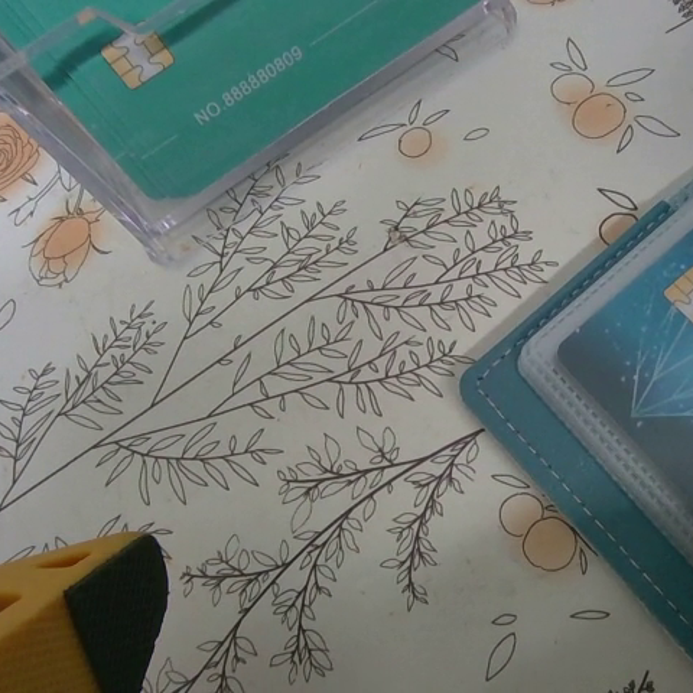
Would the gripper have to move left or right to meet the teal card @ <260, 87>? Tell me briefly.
To reach the teal card @ <260, 87>, the hand has to go left.

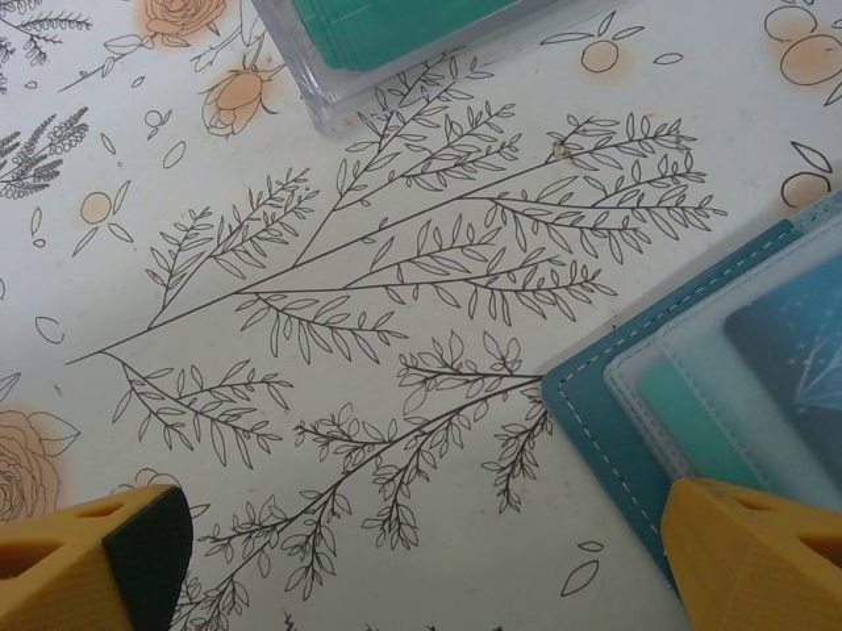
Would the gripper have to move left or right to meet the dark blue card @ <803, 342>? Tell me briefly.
To reach the dark blue card @ <803, 342>, the hand has to go right.

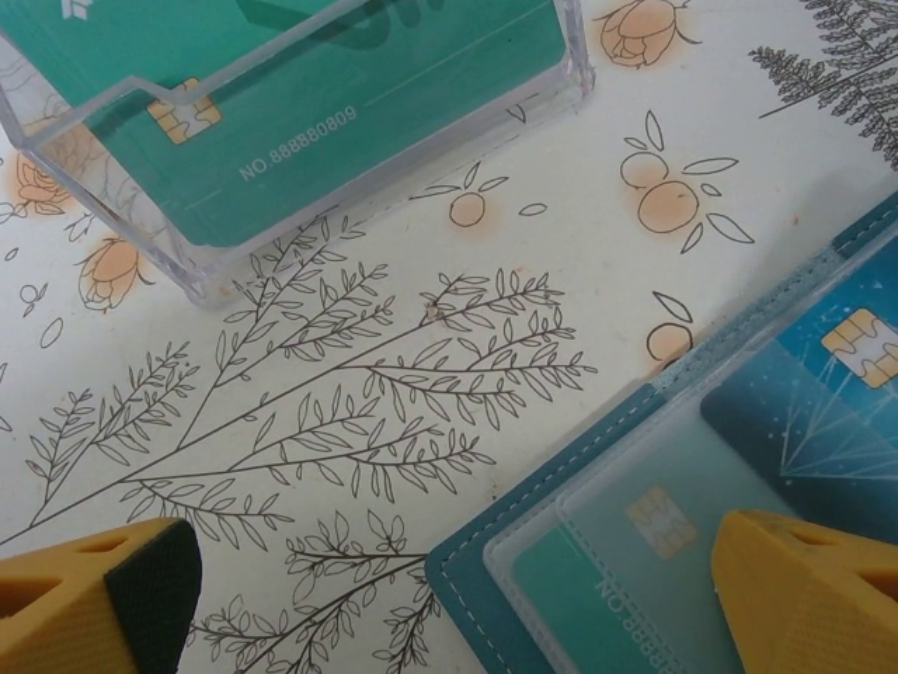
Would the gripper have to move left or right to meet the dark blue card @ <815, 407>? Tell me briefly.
To reach the dark blue card @ <815, 407>, the hand has to go right.

